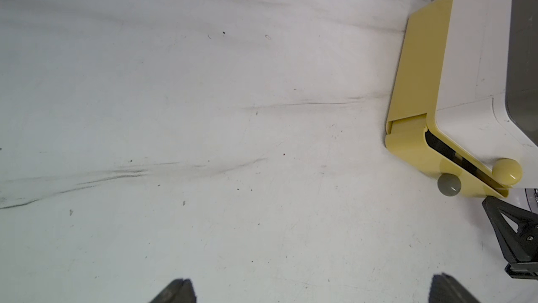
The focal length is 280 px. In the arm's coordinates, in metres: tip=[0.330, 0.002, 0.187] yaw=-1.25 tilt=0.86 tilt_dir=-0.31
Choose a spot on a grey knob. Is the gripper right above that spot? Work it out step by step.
Grey knob: pixel (449, 185)
Spot straight below the gripper: (187, 226)
Offset right in the picture ~ 0.326 m
Offset up in the picture ~ 0.032 m
Picture right, in the arm's axes = (cos(yaw), sin(yaw)) = (cos(-1.25), sin(-1.25)) = (0.315, -0.949)
Picture up, in the arm's axes = (-sin(yaw), cos(yaw)) = (0.949, 0.315)
Move = offset right * picture right + offset up * picture up = 0.326 * (0.315, -0.949) + 0.032 * (0.949, 0.315) = (0.133, -0.299) m
New position = tip + move = (0.330, 0.002) + (0.133, -0.299) = (0.463, -0.297) m
Length of the move = sqrt(0.133**2 + (-0.299)**2) = 0.327 m
Lined up (within 0.02 m)? 0.327 >= 0.02, so no
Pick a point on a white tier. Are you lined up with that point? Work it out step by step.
White tier: pixel (472, 58)
Spot straight below the gripper: (187, 226)
Offset right in the picture ~ 0.261 m
Offset up in the picture ~ 0.161 m
Picture right, in the arm's axes = (cos(yaw), sin(yaw)) = (cos(-1.25), sin(-1.25)) = (0.315, -0.949)
Picture up, in the arm's axes = (-sin(yaw), cos(yaw)) = (0.949, 0.315)
Move = offset right * picture right + offset up * picture up = 0.261 * (0.315, -0.949) + 0.161 * (0.949, 0.315) = (0.235, -0.197) m
New position = tip + move = (0.330, 0.002) + (0.235, -0.197) = (0.565, -0.195) m
Length of the move = sqrt(0.235**2 + (-0.197)**2) = 0.307 m
Lined up (within 0.02 m)? 0.307 >= 0.02, so no
